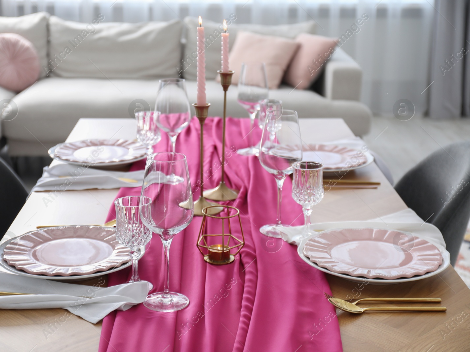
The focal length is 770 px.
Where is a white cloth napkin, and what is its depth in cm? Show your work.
Location: (382, 222)
Edges: (283, 230), (435, 227)
Apparent size = sqrt((435 - 283)**2 + (230 - 227)**2) = 152 px
Actual size ~ 29.1 cm
Distance = focal length * actual size / apparent size = 770 * 29.1 / 152 = 147.4 cm
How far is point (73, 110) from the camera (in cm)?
340.4
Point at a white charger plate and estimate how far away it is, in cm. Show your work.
Location: (374, 280)
Edges: (300, 258), (442, 271)
Apparent size = sqrt((442 - 300)**2 + (271 - 258)**2) = 143 px
Actual size ~ 23.8 cm
Distance = focal length * actual size / apparent size = 770 * 23.8 / 143 = 128.2 cm
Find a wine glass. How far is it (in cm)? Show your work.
Location: (167, 216)
Edges: (167, 152), (167, 311)
Apparent size = 311 - 152 = 159 px
Actual size ~ 25.2 cm
Distance = focal length * actual size / apparent size = 770 * 25.2 / 159 = 122.0 cm
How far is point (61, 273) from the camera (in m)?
1.283
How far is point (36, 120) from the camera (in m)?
3.402
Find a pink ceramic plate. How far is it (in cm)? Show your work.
Location: (373, 253)
Edges: (304, 247), (442, 258)
Apparent size = sqrt((442 - 304)**2 + (258 - 247)**2) = 138 px
Actual size ~ 24.3 cm
Distance = focal length * actual size / apparent size = 770 * 24.3 / 138 = 135.6 cm
